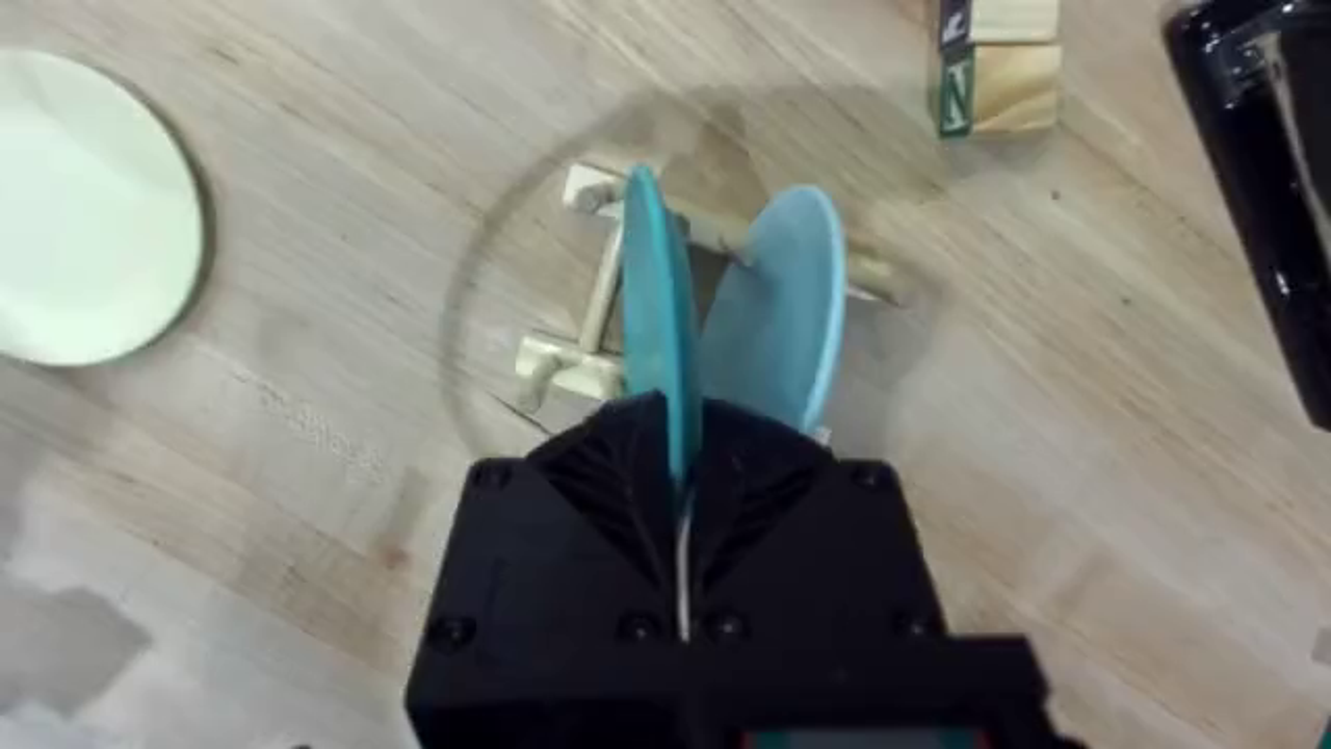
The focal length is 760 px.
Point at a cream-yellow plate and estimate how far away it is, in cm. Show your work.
Pixel: (98, 190)
Endpoints: (102, 75), (102, 360)
Apparent size = 360 - 75 = 285 px
Physical size ≈ 10.6 cm
Depth = focal length · physical size / apparent size = 760 · 10.6 / 285 = 28.3 cm
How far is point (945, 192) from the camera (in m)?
0.296
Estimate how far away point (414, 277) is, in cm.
29.8
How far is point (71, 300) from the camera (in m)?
0.290
